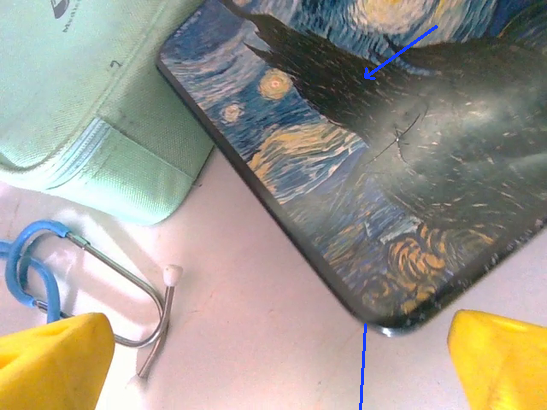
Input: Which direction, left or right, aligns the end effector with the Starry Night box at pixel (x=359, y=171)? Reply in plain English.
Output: Going by the photo, right.
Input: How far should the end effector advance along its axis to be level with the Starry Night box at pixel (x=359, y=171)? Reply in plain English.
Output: 3.6 cm along the approach axis.
